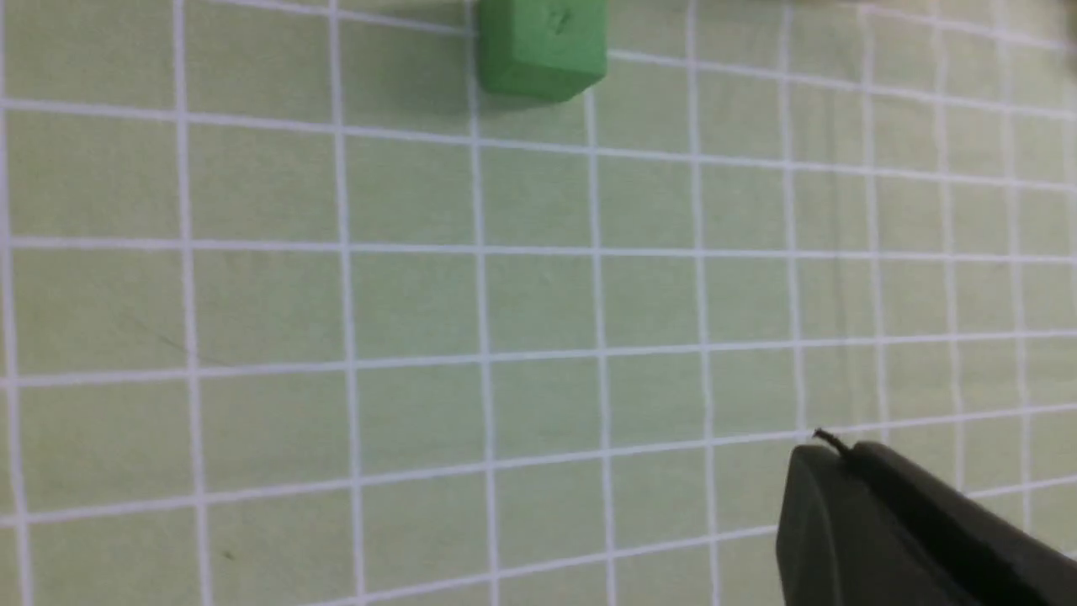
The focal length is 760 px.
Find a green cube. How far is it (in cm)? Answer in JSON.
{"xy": [543, 47], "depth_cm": 25.7}
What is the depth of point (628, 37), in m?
0.313
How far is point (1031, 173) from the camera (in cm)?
42.7
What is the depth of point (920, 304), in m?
0.385
